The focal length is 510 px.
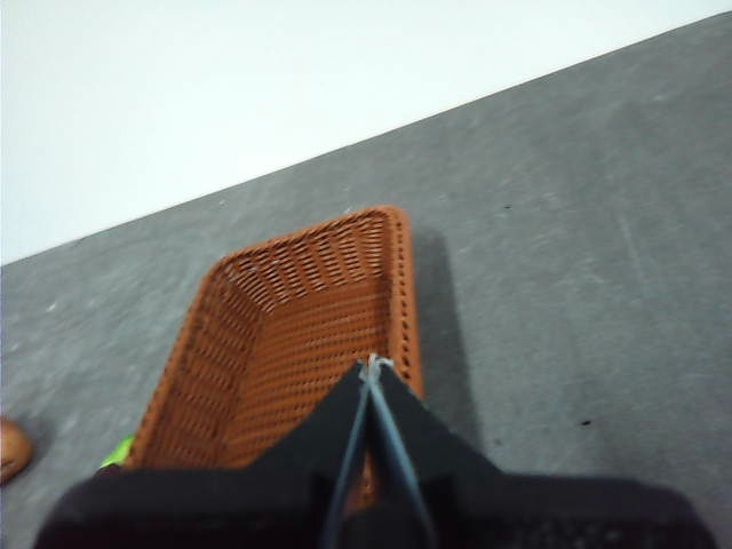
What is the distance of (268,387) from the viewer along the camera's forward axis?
40.1 cm

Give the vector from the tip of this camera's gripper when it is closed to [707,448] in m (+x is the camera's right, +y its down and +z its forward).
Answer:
(0.174, 0.066, 0.136)

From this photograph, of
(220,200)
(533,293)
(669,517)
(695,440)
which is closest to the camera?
(669,517)

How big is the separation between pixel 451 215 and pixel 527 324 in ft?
0.570

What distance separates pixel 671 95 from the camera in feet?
1.778

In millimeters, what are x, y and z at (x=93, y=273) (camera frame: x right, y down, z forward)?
(-388, 2, 714)

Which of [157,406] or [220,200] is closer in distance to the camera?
[157,406]

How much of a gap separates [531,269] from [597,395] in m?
0.129

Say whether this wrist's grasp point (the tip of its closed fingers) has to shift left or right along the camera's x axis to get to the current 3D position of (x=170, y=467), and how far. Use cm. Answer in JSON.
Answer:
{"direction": "left", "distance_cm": 13.0}

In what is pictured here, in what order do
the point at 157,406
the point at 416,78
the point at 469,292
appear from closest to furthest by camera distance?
the point at 157,406 < the point at 469,292 < the point at 416,78

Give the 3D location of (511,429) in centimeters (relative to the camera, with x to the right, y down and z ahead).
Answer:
(8.4, 9.6, 31.7)

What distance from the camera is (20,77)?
0.681 metres

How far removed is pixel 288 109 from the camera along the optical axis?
2.334ft

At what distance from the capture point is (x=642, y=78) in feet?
1.944

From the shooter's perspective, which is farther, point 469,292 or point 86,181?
point 86,181

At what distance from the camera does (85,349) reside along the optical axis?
564 millimetres

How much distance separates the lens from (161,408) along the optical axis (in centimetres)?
34.9

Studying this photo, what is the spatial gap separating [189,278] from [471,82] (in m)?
0.444

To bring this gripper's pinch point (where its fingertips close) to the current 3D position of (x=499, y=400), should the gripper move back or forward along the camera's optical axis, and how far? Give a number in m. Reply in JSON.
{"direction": "forward", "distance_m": 0.202}

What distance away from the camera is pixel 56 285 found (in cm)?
72.5

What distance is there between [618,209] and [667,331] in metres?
0.140

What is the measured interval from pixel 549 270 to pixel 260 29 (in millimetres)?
480

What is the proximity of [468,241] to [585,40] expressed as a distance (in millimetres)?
376

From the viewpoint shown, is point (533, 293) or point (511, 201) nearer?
point (533, 293)

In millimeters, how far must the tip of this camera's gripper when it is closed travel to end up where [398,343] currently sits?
172

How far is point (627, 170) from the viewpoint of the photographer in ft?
1.548

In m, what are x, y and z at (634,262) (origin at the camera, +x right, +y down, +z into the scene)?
(0.192, -0.008, 0.385)
